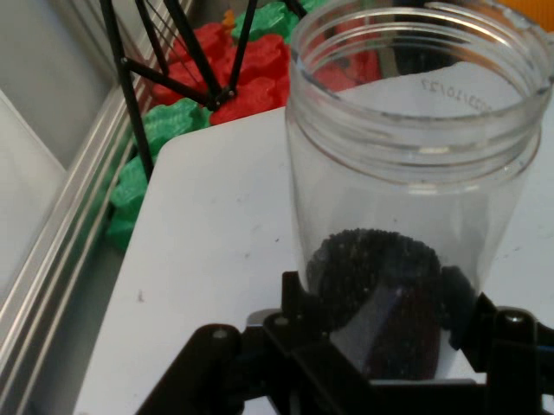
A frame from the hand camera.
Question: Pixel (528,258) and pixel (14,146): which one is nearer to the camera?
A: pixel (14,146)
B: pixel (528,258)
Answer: B

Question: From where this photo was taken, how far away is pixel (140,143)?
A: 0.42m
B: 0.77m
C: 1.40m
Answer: B

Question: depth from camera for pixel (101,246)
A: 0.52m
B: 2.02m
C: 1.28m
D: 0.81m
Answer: D

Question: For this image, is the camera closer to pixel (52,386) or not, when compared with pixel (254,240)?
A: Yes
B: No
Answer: B

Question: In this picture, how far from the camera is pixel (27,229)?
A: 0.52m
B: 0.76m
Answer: B

